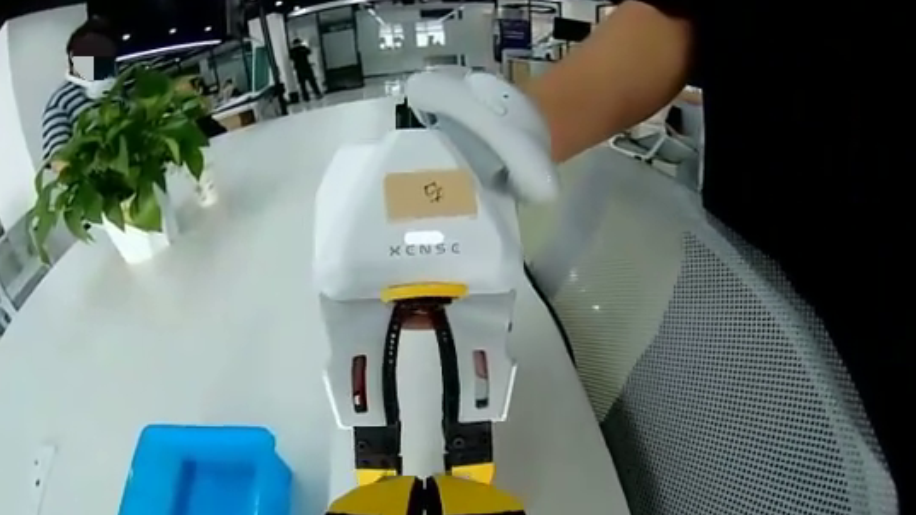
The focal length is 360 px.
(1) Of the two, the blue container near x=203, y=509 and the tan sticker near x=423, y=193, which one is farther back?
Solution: the blue container
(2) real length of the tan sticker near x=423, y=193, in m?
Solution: 0.024 meters
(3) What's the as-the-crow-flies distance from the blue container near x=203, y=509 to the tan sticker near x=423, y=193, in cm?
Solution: 27.2 centimeters
